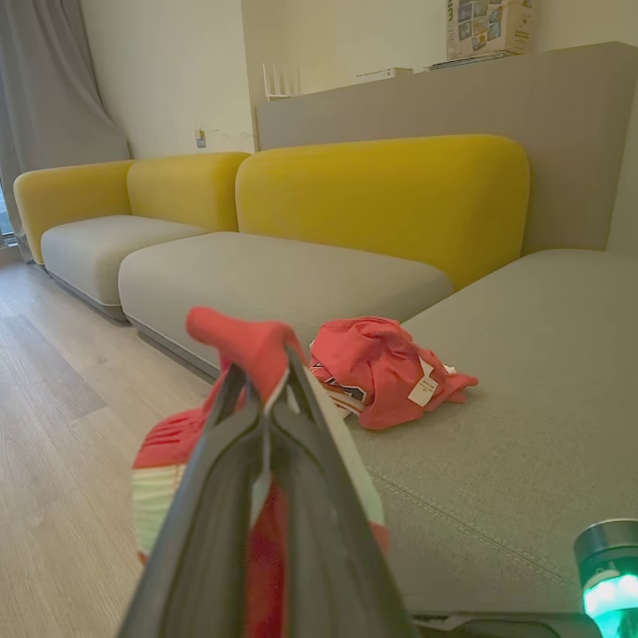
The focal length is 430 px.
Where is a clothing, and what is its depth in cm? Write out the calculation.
Pixel: (384, 377)
Opposite edges: (357, 414), (411, 338)
Span in pixels = sqrt((411 - 357)^2 + (414 - 338)^2) = 93 px
Real span: about 11.8 cm
Depth = focal length * real span / span in pixels = 430 * 11.8 / 93 = 54.6 cm
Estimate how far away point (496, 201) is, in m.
1.171
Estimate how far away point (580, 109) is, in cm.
112.4
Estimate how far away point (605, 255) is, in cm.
108.1
